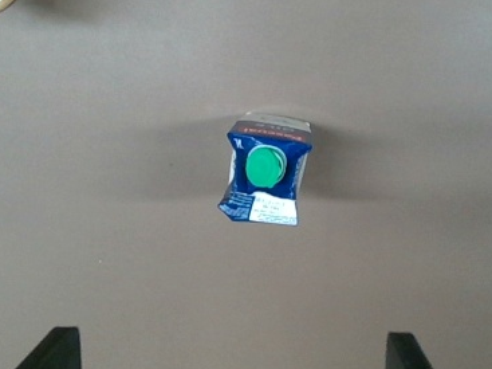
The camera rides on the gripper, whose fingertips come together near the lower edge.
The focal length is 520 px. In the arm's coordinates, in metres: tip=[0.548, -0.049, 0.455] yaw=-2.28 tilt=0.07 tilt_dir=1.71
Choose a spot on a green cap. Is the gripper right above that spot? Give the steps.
Green cap: pixel (267, 161)
Spot straight below the gripper: (269, 196)
Error right in the image ≈ -0.001 m
Error up in the image ≈ 0.028 m
Image right, in the arm's axes = (cos(yaw), sin(yaw)) = (cos(-2.28), sin(-2.28)) = (-0.651, -0.759)
Image up, in the arm's axes = (-sin(yaw), cos(yaw)) = (0.759, -0.651)
Move = error right × image right + error up × image up = -0.001 × (-0.651, -0.759) + 0.028 × (0.759, -0.651) = (0.022, -0.017) m
New position = tip + move = (0.548, -0.049) + (0.022, -0.017) = (0.570, -0.066) m
Length of the move = √(0.022² + (-0.017)²) = 0.028 m
Lined up (within 0.02 m)? 0.028 ≥ 0.02, so no
